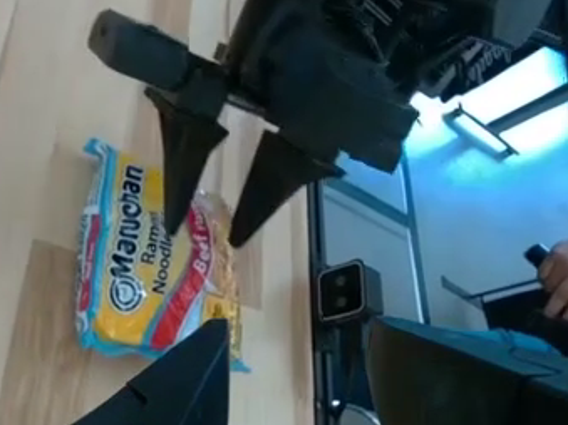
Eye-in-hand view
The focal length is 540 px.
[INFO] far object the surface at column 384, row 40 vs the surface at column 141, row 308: The surface at column 141, row 308.
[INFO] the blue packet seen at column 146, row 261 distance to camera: 31.0 cm.
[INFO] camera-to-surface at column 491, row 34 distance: 22.9 cm.
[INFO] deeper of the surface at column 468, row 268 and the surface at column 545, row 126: The surface at column 545, row 126.
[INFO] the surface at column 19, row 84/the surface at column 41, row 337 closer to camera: The surface at column 41, row 337.
